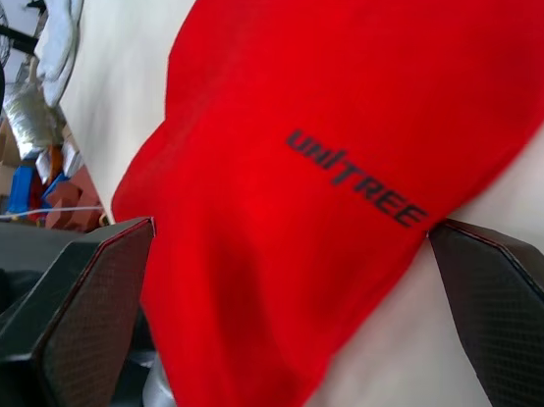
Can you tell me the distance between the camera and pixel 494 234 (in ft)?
0.265

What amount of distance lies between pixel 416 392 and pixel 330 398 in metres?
0.026

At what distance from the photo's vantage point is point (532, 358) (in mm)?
64

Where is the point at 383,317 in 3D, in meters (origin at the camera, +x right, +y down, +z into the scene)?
(0.030, 0.030, 0.103)

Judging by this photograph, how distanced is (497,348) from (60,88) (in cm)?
48.5

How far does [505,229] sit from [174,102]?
0.154 meters

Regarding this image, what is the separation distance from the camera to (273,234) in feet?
0.375

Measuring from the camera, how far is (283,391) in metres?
0.114

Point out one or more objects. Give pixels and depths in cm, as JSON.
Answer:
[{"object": "socks", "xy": [61, 5], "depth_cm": 43.7}]

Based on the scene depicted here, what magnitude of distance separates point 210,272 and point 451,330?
72mm

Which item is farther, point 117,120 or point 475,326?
point 117,120

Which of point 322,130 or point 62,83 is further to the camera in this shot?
point 62,83

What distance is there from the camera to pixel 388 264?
0.332ft

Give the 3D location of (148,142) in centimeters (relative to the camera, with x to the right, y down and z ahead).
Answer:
(-6.6, -3.2, 20.3)

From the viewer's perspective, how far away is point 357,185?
0.103 meters

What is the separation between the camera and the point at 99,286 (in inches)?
2.75

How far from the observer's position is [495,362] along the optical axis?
0.074 meters

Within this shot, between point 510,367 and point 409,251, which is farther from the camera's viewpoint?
point 409,251
